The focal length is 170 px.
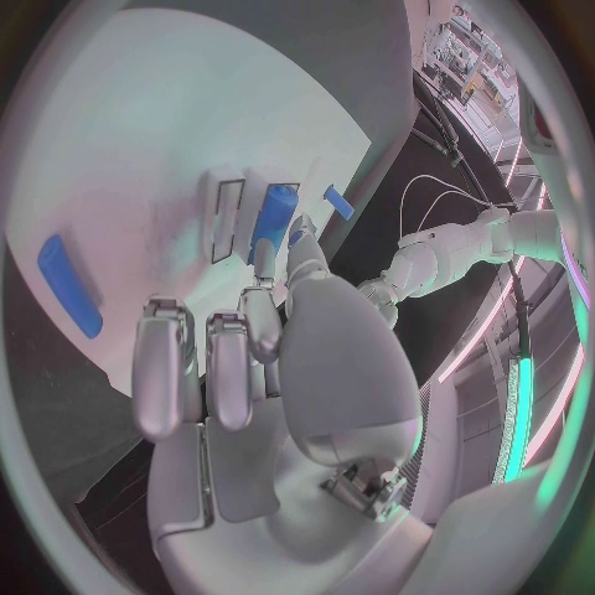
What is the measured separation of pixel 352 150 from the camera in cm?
19.8

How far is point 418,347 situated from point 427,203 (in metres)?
0.641

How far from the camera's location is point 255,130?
8.4cm

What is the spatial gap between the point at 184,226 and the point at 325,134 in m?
0.145

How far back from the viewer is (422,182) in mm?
465

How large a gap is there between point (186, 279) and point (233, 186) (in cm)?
7.1

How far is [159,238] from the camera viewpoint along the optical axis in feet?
0.257

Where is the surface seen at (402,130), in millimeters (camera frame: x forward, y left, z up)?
(318, -314, 376)

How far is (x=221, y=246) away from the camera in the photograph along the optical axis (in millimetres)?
116

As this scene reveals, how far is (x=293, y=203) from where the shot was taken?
0.118m

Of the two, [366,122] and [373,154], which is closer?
[366,122]

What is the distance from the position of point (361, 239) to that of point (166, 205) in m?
0.731

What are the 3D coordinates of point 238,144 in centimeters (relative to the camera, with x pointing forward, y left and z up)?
(8.2, 3.2, 7.4)

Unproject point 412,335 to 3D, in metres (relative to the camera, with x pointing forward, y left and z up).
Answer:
(0.785, -0.681, -0.173)

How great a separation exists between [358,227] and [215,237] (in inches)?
27.27

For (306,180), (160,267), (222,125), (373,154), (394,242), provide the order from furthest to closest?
(394,242)
(373,154)
(306,180)
(160,267)
(222,125)

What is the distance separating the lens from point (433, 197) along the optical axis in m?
0.456

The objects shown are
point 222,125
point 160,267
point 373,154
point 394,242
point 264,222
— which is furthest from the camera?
point 394,242

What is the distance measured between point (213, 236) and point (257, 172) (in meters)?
0.046

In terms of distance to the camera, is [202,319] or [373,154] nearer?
[202,319]

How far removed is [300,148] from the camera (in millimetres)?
124

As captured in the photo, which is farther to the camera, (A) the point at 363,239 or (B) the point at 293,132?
(A) the point at 363,239

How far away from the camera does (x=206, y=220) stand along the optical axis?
0.325ft
